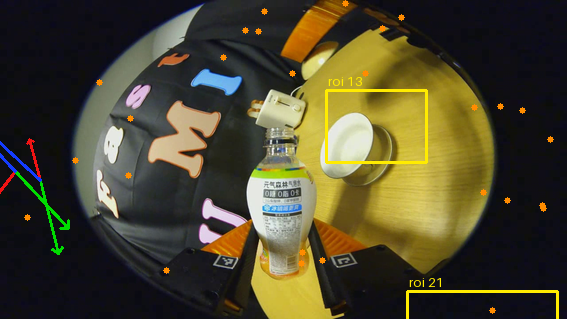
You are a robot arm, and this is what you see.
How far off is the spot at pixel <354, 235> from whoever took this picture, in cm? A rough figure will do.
The camera is 13 cm from the spot at pixel <354, 235>.
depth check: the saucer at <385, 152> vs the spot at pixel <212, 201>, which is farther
I'd go with the spot at pixel <212, 201>.
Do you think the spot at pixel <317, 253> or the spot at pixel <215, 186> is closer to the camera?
The spot at pixel <317, 253> is nearer the lens.
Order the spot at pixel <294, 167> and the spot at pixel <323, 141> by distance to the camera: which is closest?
The spot at pixel <294, 167>.
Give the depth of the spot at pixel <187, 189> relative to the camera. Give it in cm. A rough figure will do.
Roughly 54 cm.
